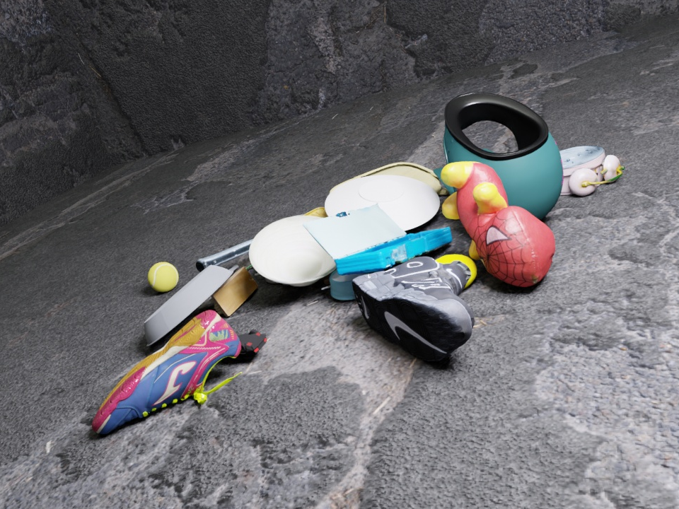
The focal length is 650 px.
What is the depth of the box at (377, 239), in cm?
110.3
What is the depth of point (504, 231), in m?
0.906
